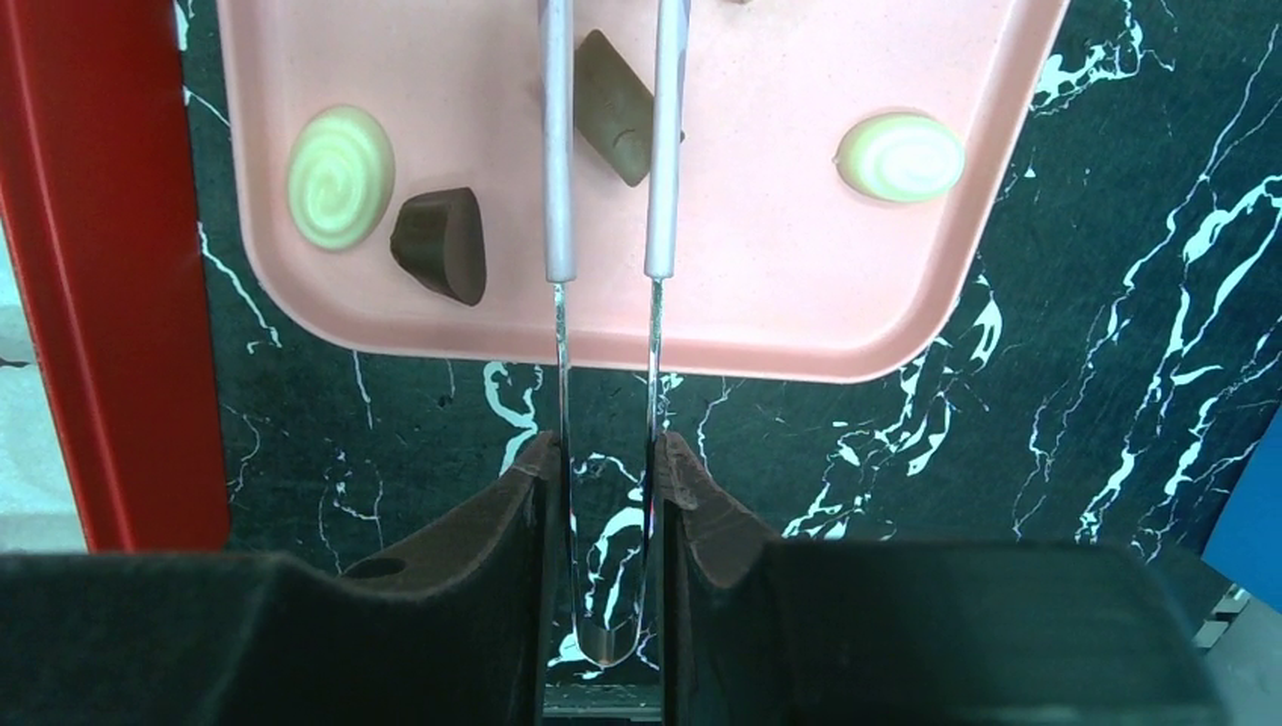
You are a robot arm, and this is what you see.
Measure the width of the chocolate at x=439, y=238 from the image. (in centimetres)
2.5 cm
Which one is less deep in the scene, the pink tray at x=821, y=273 or the chocolate at x=439, y=238?
the chocolate
